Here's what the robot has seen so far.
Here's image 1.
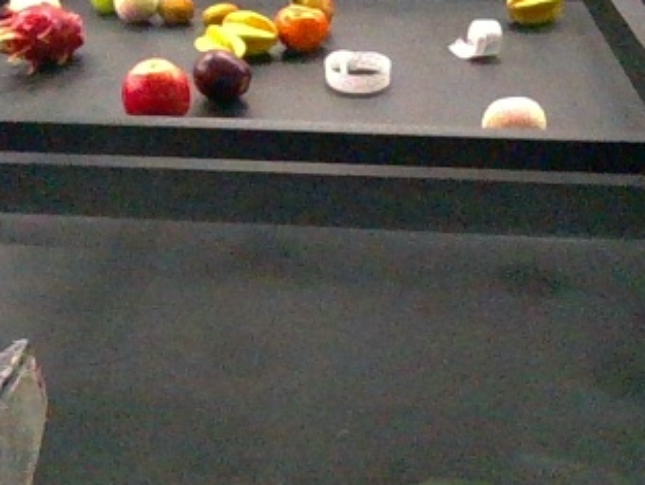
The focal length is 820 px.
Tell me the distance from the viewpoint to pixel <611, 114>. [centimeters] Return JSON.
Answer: {"value_cm": 110.7}
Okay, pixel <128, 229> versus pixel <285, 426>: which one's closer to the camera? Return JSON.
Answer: {"value": "pixel <285, 426>"}
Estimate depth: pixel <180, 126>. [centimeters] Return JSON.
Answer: {"value_cm": 94.2}
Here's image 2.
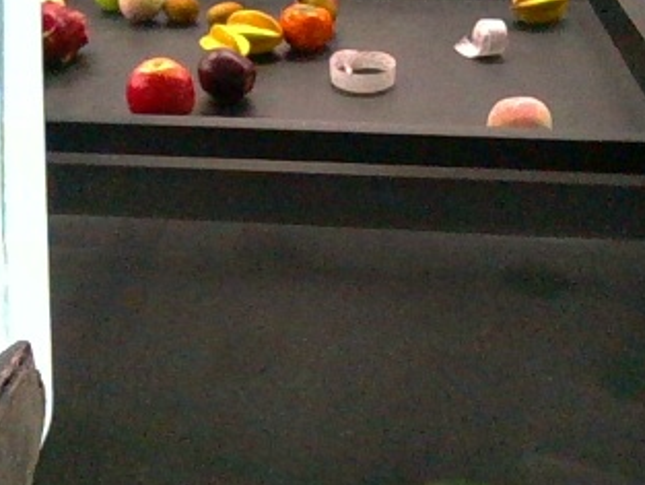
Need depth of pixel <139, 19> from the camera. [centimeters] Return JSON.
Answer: {"value_cm": 142.8}
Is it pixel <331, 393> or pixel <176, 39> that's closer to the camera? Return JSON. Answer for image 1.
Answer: {"value": "pixel <331, 393>"}
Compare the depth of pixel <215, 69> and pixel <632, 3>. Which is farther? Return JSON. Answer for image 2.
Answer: {"value": "pixel <632, 3>"}
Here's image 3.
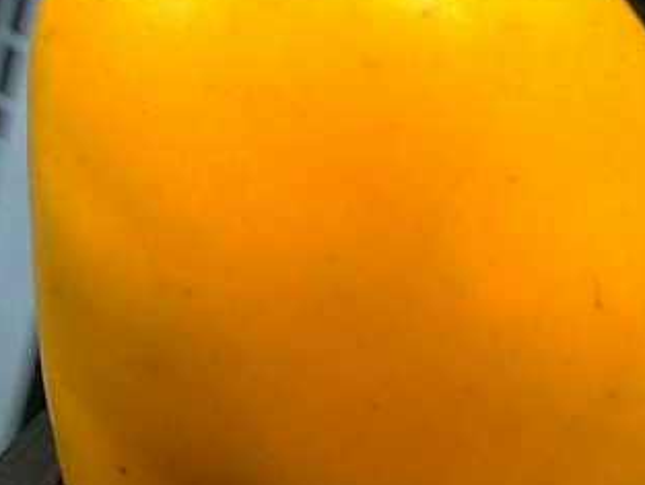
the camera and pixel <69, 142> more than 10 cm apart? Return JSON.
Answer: {"value": false}
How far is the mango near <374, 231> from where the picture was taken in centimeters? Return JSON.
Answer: {"value_cm": 5.8}
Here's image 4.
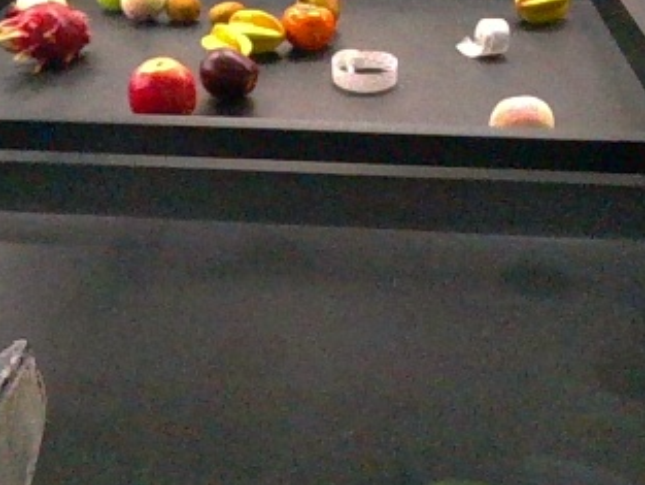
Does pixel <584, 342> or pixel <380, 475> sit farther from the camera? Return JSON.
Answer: {"value": "pixel <584, 342>"}
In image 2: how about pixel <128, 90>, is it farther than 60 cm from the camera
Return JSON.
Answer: {"value": true}
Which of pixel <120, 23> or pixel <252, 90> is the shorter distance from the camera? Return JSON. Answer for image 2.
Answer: {"value": "pixel <252, 90>"}
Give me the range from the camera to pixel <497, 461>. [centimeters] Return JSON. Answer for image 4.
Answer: {"value_cm": 63.5}
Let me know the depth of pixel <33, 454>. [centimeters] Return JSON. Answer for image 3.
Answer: {"value_cm": 7.2}
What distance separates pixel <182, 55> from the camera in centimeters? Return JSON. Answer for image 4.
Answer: {"value_cm": 130.8}
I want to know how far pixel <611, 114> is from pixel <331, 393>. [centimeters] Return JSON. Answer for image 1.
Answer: {"value_cm": 63.2}
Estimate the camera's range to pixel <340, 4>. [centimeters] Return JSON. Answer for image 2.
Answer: {"value_cm": 148.7}
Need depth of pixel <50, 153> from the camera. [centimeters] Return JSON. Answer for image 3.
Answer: {"value_cm": 6.3}
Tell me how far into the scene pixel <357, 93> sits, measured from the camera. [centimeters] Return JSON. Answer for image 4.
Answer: {"value_cm": 117.2}
